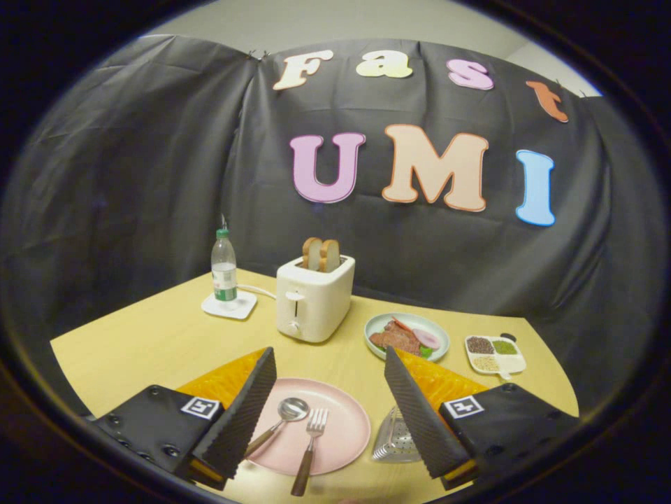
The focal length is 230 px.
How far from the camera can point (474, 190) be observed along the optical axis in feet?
1.943

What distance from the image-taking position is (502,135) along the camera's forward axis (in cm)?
50.0

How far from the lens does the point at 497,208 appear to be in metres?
0.576

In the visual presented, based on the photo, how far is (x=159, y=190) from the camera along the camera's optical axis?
678 mm

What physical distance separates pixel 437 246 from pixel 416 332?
343mm

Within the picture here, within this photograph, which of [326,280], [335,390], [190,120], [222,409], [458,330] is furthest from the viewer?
[190,120]

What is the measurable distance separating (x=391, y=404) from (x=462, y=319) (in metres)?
0.391

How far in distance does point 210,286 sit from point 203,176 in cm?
55.3

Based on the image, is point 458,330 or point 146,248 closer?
point 458,330

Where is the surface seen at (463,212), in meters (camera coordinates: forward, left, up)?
(0.623, -0.394, 0.144)

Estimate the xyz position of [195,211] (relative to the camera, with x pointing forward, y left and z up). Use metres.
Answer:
(0.831, 0.595, 0.202)

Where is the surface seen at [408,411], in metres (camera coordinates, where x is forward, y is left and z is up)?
(0.081, -0.036, -0.089)

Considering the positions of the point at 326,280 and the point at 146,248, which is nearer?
the point at 326,280

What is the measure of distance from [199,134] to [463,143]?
1.009 metres

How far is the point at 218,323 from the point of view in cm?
47.0

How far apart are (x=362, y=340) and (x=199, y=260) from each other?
2.665 ft

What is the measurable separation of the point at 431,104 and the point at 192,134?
931 millimetres

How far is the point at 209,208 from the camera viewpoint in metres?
0.875

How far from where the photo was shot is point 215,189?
2.871ft

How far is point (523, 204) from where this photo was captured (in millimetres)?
534

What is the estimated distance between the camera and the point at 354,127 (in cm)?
67.8

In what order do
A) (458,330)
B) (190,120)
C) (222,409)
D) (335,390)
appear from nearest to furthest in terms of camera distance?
(222,409)
(335,390)
(458,330)
(190,120)

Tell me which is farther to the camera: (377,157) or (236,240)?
(236,240)
